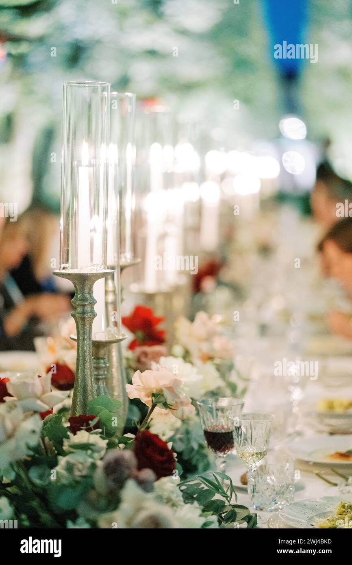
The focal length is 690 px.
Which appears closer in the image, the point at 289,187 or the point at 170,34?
the point at 170,34

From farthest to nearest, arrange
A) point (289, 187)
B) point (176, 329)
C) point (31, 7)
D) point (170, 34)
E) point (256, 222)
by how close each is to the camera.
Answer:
point (289, 187) → point (256, 222) → point (170, 34) → point (31, 7) → point (176, 329)

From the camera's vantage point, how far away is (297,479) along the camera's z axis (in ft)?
5.33

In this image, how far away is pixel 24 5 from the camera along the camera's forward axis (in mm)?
4293

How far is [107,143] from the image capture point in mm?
1369

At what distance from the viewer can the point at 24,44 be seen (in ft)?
14.8

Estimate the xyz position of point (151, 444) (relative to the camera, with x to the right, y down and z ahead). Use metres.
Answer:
(-0.04, 0.26, 1.12)

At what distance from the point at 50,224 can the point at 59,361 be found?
9.93 feet

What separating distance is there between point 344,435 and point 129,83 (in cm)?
431

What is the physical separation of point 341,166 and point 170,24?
324 centimetres

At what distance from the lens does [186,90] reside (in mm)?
6469

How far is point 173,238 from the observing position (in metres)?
3.45

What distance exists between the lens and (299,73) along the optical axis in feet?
23.3

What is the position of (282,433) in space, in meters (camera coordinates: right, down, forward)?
(0.27, 0.39, 1.77)

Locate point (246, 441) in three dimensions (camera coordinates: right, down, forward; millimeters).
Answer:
(142, 318, 1374)

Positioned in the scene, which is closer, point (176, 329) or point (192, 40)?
point (176, 329)

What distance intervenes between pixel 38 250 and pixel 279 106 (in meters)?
3.82

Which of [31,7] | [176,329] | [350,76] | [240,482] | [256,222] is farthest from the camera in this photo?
[256,222]

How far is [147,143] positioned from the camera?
2498 millimetres

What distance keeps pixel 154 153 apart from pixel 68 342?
3.60 feet

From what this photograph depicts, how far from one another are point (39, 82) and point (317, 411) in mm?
3804

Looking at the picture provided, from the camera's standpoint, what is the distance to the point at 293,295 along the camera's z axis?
4.27 metres

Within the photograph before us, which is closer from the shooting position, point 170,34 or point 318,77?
point 170,34
